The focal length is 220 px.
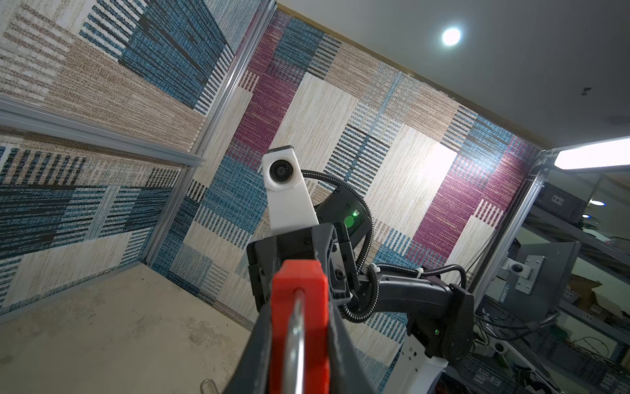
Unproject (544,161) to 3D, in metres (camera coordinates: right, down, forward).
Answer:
(0.756, -0.084, 0.688)

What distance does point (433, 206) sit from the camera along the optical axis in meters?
0.73

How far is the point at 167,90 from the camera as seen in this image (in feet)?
1.80

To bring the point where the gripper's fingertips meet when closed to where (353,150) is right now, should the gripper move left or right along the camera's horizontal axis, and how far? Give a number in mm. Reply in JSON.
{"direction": "right", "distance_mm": 172}

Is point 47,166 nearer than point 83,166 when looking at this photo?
Yes

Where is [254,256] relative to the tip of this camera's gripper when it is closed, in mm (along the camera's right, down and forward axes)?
(-46, 9, 120)

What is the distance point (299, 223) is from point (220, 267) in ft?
2.27

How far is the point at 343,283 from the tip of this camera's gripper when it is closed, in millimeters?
107

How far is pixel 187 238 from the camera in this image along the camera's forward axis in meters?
0.79

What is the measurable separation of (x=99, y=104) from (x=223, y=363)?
0.62m

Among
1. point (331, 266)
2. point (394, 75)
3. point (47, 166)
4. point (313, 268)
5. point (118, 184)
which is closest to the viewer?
point (313, 268)

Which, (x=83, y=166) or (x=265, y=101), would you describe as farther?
(x=265, y=101)

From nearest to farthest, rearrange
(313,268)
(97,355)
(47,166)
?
1. (313,268)
2. (47,166)
3. (97,355)

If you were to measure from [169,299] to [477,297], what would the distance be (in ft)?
3.15

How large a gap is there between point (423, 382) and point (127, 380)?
553 mm

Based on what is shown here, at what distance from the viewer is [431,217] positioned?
2.409 feet

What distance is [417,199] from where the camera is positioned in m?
0.73

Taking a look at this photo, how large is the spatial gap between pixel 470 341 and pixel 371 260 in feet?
1.25

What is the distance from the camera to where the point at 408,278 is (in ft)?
1.16

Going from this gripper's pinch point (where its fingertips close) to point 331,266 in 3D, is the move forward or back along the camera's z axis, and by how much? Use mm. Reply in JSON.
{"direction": "forward", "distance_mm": 99}

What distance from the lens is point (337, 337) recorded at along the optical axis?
7.0 centimetres

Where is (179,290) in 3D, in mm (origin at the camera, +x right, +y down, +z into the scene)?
(-399, 302, 717)

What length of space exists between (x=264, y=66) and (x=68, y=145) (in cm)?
56.7

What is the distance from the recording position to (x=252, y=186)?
2.532 ft

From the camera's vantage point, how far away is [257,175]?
77.0 centimetres

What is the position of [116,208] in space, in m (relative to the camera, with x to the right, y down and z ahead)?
(-0.494, 0.046, 0.588)

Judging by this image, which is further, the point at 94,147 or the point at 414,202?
the point at 414,202
